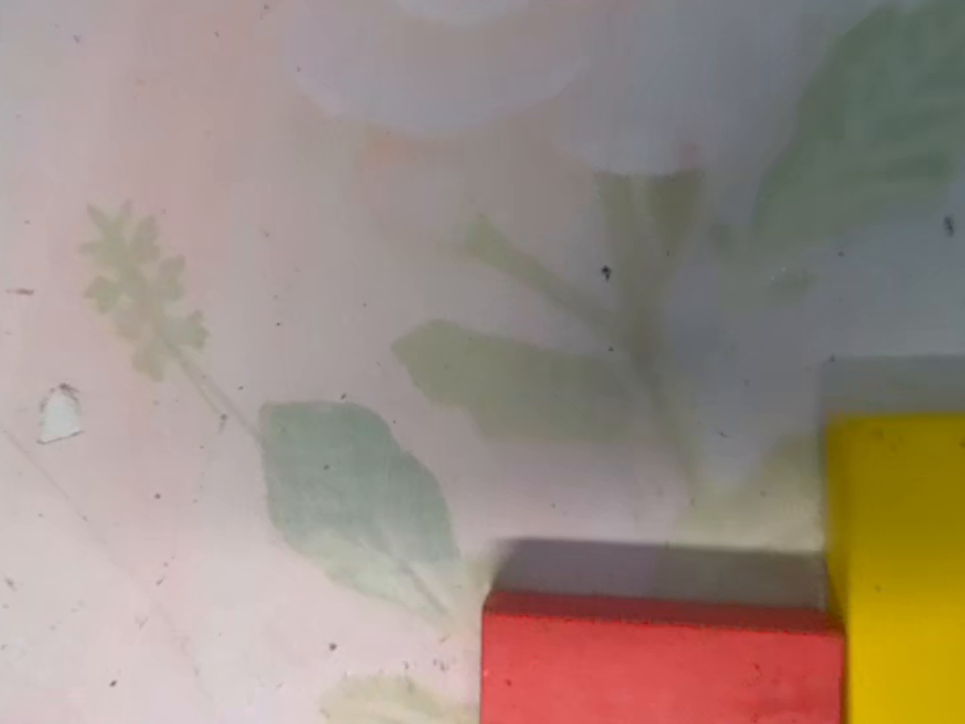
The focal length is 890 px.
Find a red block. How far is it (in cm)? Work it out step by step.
Pixel: (663, 703)
Edge pixels: (481, 690), (842, 711)
Apparent size = √((842 − 481)² + (711 − 690)²) = 362 px
Real size ≈ 6.0 cm
Distance from the camera = focal length × real size / apparent size = 890 × 6.0 / 362 = 14.8 cm
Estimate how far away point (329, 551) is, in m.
0.18
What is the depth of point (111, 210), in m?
0.18
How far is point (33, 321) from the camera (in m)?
0.19
